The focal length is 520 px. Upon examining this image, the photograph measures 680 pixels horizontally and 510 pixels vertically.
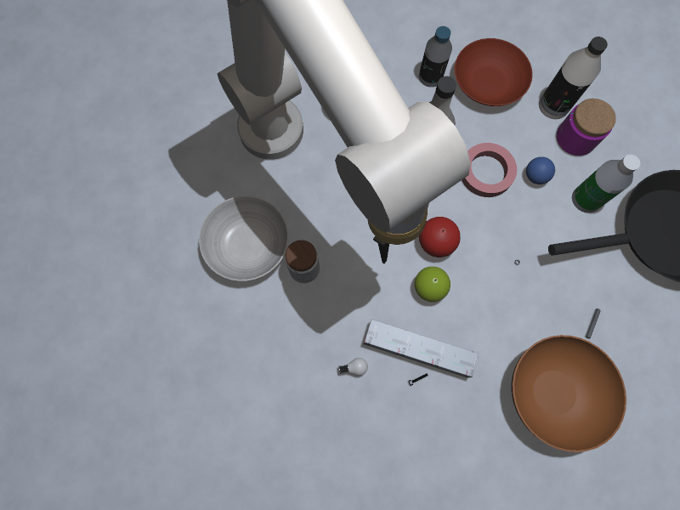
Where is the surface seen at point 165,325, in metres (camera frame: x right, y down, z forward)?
(-0.341, 0.138, 1.018)

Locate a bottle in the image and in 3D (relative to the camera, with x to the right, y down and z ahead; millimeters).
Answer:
[573,80], at (454, -340, 1016)

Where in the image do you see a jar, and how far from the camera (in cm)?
(586, 127), 103.3 cm

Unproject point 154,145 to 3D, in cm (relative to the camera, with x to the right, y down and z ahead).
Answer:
(-40.0, -23.5, 112.3)

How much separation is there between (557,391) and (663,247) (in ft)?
1.23

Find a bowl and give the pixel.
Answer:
(569,393)

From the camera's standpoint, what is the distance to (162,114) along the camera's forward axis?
1.14m

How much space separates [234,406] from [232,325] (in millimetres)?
153

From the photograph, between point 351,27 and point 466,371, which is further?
point 466,371

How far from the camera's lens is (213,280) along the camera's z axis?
3.423ft

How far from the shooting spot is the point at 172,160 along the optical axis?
3.656ft

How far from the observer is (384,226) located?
1.958ft

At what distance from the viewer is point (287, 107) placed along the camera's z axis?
1.11 meters

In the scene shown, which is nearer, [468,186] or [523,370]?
[523,370]

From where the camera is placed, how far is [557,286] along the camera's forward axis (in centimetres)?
104.2

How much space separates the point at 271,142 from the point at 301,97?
0.477 ft

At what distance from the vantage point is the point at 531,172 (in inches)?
41.94

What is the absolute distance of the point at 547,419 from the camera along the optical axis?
3.173 ft

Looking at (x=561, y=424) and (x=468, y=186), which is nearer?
(x=561, y=424)

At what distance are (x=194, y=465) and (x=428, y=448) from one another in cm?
42.9
